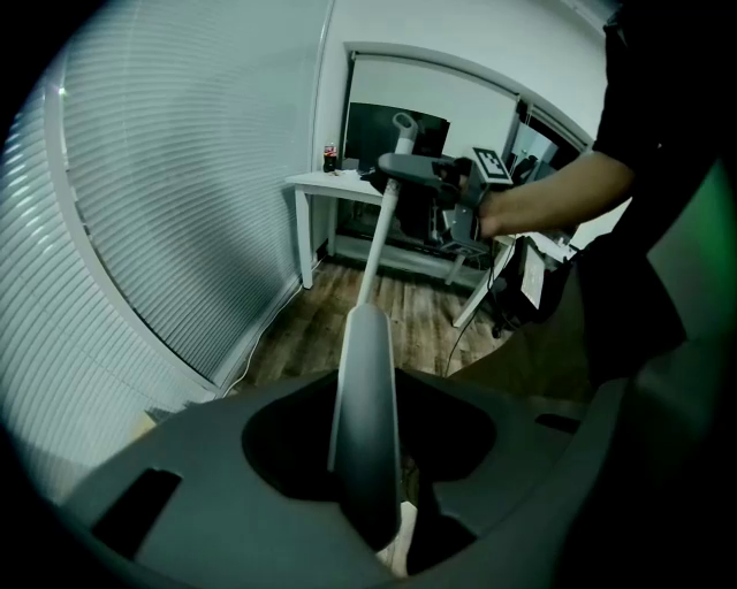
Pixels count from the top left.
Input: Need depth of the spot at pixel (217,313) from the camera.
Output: 59.3 cm
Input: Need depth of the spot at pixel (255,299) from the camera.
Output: 83.3 cm
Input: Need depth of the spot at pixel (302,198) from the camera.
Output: 80.7 cm
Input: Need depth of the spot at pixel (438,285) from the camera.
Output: 148.4 cm
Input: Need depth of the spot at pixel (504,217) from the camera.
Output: 18.5 cm
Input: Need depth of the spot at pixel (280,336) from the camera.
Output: 90.7 cm
